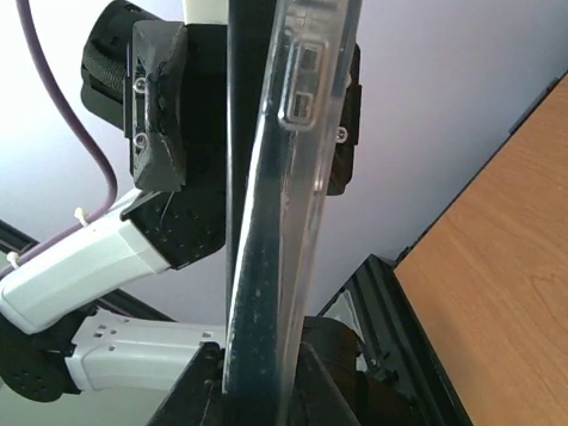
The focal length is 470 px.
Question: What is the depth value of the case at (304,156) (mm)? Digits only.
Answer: 69

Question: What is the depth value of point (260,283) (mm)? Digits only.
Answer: 72

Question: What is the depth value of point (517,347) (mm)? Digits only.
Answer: 406

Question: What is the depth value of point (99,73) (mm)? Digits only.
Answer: 262

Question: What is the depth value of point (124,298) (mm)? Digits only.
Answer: 745

